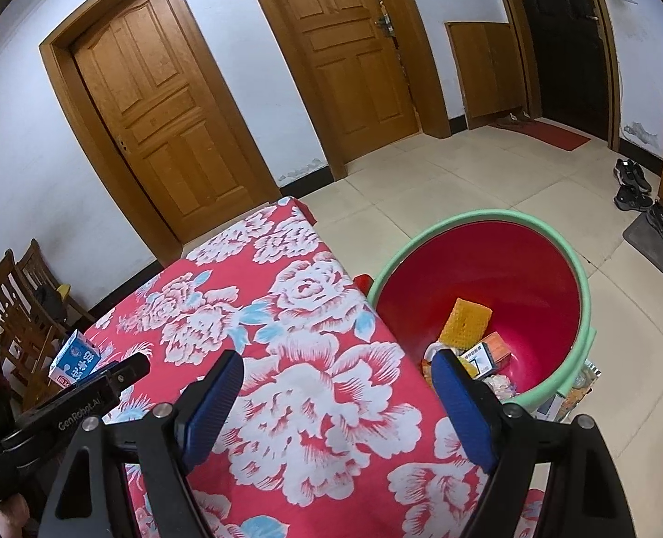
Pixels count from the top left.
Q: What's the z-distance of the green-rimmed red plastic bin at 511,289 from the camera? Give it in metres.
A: Roughly 0.35 m.
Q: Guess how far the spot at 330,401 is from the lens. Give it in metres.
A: The depth is 0.19 m.
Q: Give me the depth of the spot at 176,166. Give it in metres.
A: It's about 1.67 m away.
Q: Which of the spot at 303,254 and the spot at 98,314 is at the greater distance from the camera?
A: The spot at 98,314, it's more distant.
